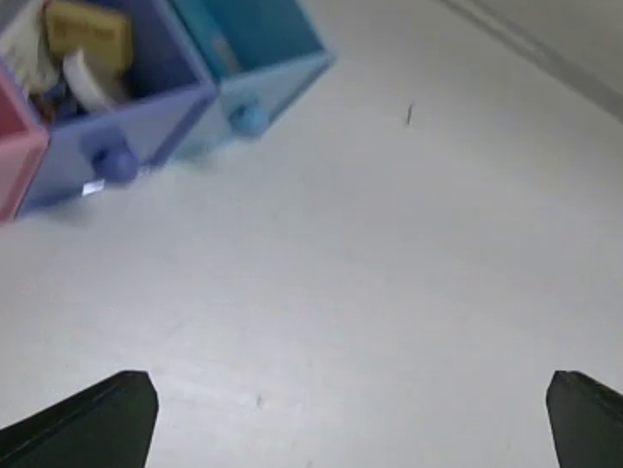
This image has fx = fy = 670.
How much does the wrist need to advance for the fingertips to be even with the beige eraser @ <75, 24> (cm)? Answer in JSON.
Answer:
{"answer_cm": 19.4}
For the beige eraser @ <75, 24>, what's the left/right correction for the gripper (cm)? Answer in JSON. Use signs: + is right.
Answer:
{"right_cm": -12.2}
